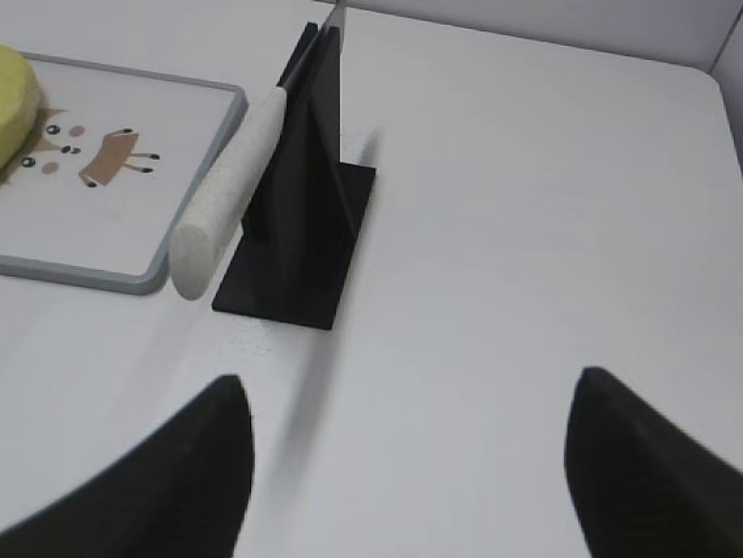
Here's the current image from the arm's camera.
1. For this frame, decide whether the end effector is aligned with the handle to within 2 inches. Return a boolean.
False
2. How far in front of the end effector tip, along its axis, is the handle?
5.8 inches.
